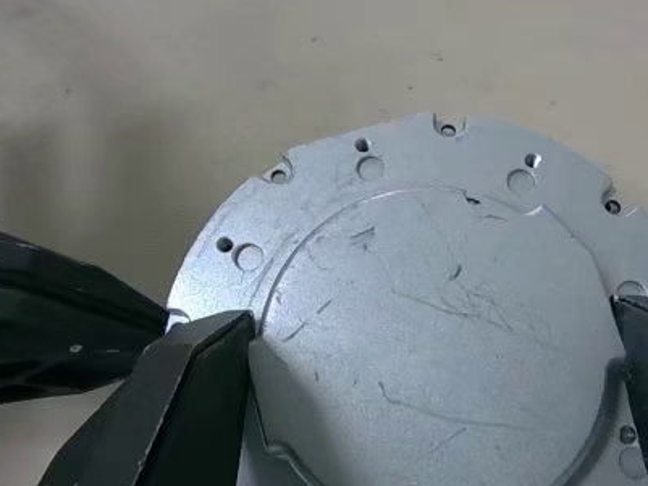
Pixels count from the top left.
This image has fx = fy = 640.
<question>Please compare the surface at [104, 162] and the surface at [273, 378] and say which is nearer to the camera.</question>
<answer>the surface at [273, 378]</answer>
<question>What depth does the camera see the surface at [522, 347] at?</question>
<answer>roughly 3.7 inches</answer>
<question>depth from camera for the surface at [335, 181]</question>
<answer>roughly 4.2 inches</answer>
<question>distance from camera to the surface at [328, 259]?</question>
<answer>roughly 4.0 inches</answer>
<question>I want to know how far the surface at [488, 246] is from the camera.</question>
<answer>roughly 3.9 inches</answer>
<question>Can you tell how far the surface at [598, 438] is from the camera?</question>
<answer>roughly 3.6 inches</answer>
